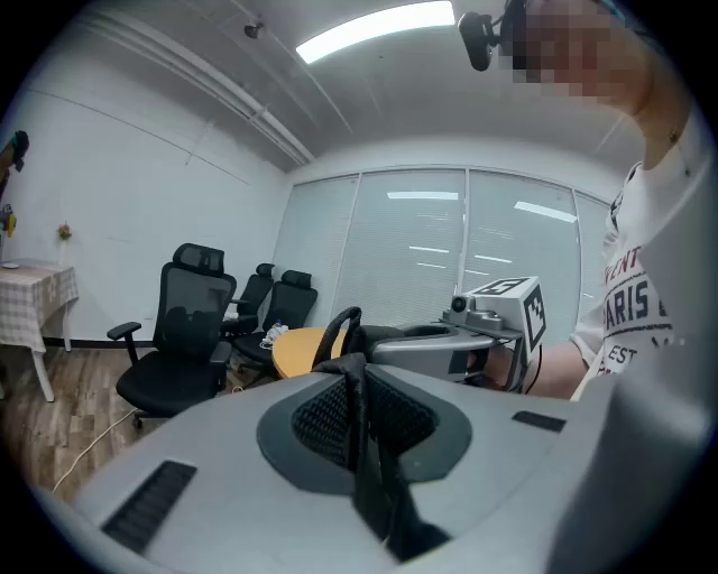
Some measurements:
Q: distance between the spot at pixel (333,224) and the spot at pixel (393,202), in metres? 0.681 m
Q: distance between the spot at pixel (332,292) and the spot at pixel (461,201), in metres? 1.484 m
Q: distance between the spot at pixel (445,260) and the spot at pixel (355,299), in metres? 0.873 m
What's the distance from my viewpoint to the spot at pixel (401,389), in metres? 0.074 m
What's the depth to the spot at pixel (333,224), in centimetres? 180.3 cm
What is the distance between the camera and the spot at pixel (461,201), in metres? 1.267 m
